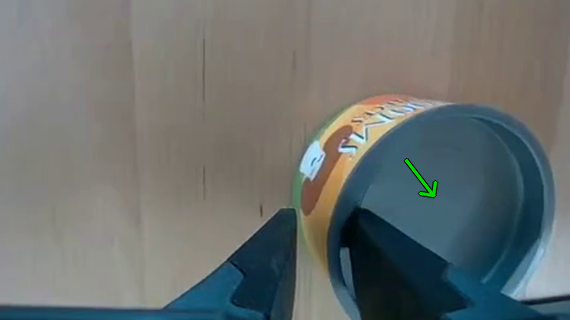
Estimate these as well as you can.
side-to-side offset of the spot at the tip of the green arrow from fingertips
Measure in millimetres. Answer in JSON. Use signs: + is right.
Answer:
{"right_mm": 35}
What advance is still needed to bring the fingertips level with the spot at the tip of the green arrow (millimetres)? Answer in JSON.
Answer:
{"answer_mm": 16}
